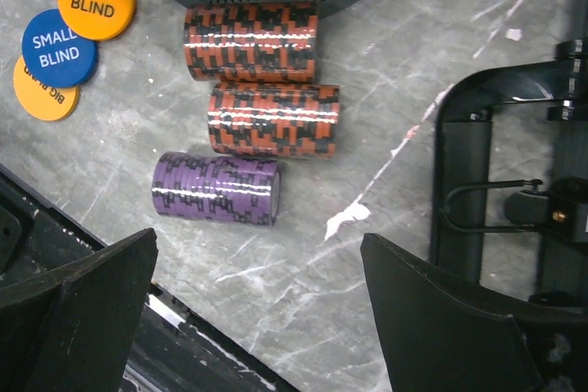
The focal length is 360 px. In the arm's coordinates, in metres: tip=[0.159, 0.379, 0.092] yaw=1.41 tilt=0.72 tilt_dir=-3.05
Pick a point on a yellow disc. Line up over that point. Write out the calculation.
Yellow disc: pixel (41, 91)
Where the gripper would land: (289, 201)
Error right in the picture ≈ -0.167 m
Error up in the picture ≈ 0.071 m
Picture right, in the arm's axes = (cos(yaw), sin(yaw)) = (cos(1.41), sin(1.41)) = (0.160, 0.987)
Picture up, in the arm's axes = (-sin(yaw), cos(yaw)) = (-0.987, 0.160)
Move = error right * picture right + error up * picture up = -0.167 * (0.160, 0.987) + 0.071 * (-0.987, 0.160) = (-0.097, -0.153) m
New position = tip + move = (0.159, 0.379) + (-0.097, -0.153) = (0.062, 0.226) m
Length of the move = sqrt((-0.097)^2 + (-0.153)^2) = 0.181 m
Lined up to begin with (within 0.02 m)? 0.181 >= 0.02, so no
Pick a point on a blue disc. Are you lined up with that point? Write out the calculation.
Blue disc: pixel (59, 49)
Where the gripper would land: (289, 201)
Error right in the picture ≈ -0.145 m
Error up in the picture ≈ 0.097 m
Picture right, in the arm's axes = (cos(yaw), sin(yaw)) = (cos(1.41), sin(1.41)) = (0.160, 0.987)
Picture up, in the arm's axes = (-sin(yaw), cos(yaw)) = (-0.987, 0.160)
Move = error right * picture right + error up * picture up = -0.145 * (0.160, 0.987) + 0.097 * (-0.987, 0.160) = (-0.119, -0.128) m
New position = tip + move = (0.159, 0.379) + (-0.119, -0.128) = (0.040, 0.251) m
Length of the move = sqrt((-0.119)^2 + (-0.128)^2) = 0.175 m
Lined up (within 0.02 m)? 0.175 >= 0.02, so no
